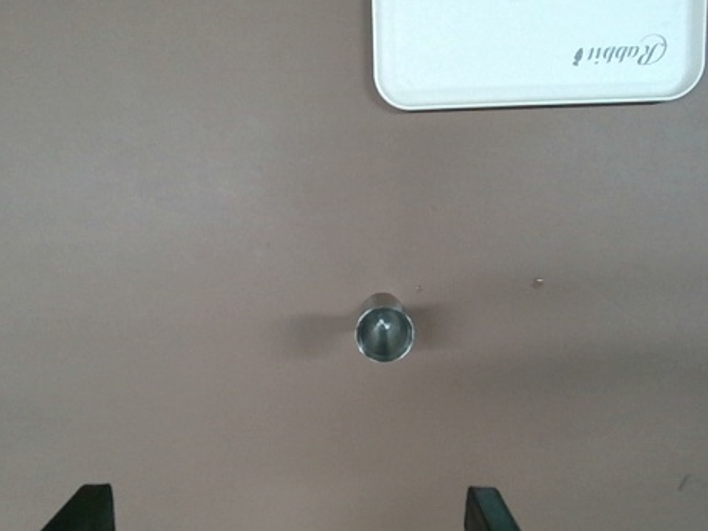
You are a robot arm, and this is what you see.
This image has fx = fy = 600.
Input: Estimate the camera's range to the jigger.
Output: 0.531 m
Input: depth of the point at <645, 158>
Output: 0.598 m
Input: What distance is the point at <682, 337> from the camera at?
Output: 0.610 m
